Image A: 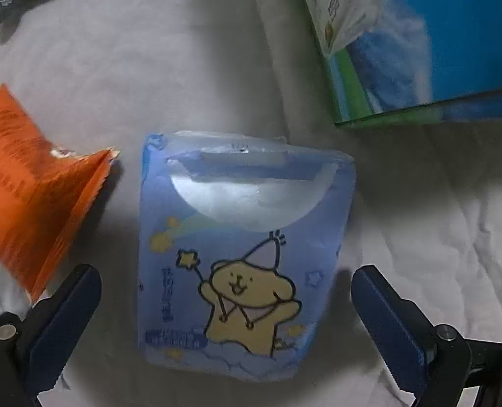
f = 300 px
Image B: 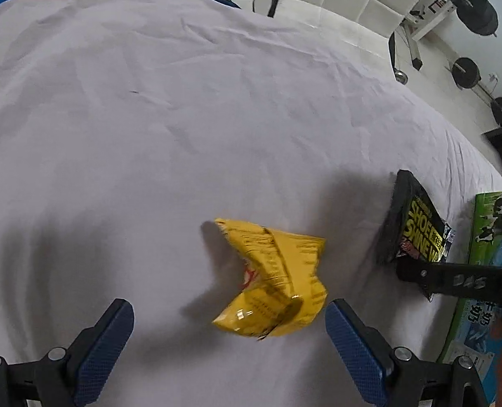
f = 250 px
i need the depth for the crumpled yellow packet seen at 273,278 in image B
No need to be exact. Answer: 0.14 m.
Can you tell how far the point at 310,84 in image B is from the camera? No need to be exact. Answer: Approximately 0.20 m.
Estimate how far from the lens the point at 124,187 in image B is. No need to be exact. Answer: Roughly 0.16 m.
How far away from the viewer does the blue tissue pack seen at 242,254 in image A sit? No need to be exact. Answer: I'd say 0.10 m.
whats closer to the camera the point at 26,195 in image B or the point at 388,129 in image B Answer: The nearer one is the point at 26,195 in image B.
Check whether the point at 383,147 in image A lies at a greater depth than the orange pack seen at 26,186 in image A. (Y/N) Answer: Y.
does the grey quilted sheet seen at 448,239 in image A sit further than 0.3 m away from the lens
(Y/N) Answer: N.
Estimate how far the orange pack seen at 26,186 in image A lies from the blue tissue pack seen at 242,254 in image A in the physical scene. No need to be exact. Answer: It's about 0.10 m.
